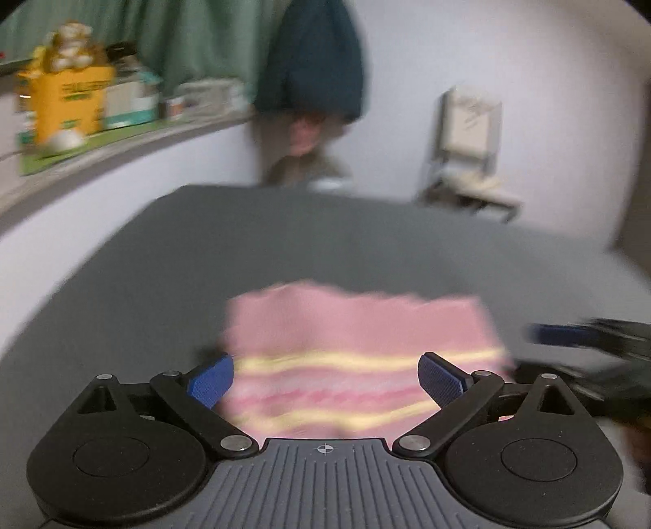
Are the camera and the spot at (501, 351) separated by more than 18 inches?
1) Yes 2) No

2) No

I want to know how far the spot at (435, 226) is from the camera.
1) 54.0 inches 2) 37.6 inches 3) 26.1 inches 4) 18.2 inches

4) 18.2 inches

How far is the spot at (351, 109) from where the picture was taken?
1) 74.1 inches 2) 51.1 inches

2) 51.1 inches

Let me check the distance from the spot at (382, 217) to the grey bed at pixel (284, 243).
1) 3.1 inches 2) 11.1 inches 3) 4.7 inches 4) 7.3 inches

4) 7.3 inches

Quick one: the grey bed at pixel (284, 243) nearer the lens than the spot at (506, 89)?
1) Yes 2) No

1) Yes

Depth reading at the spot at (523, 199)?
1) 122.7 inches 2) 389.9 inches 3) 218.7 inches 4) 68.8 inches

4) 68.8 inches

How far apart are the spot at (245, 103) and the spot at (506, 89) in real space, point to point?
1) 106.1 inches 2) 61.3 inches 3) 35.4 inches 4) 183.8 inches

2) 61.3 inches

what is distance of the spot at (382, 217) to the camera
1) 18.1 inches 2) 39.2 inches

1) 18.1 inches

